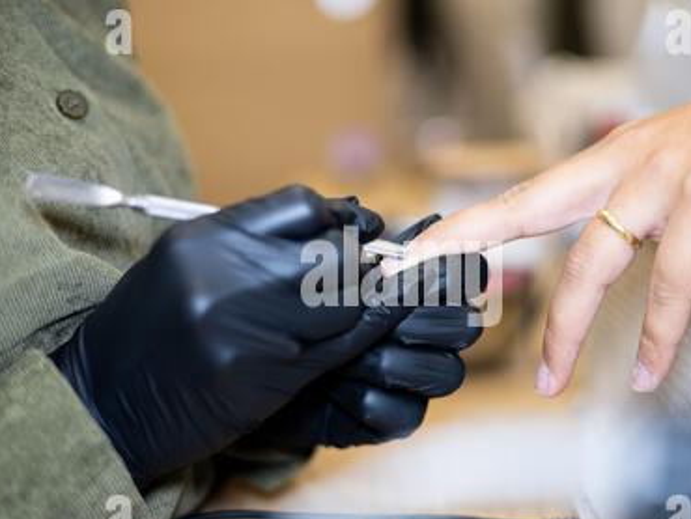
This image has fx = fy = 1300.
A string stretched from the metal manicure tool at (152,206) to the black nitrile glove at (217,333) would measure 3.2 in.
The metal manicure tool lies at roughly 19.0 in from the camera.
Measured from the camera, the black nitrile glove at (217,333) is 16.7 in away.
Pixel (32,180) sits 18.6 in from the camera.
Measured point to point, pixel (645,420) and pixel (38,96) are 10.7 in apart.
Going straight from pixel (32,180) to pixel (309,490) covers 7.7 in.
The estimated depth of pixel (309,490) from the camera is 23.1 in.
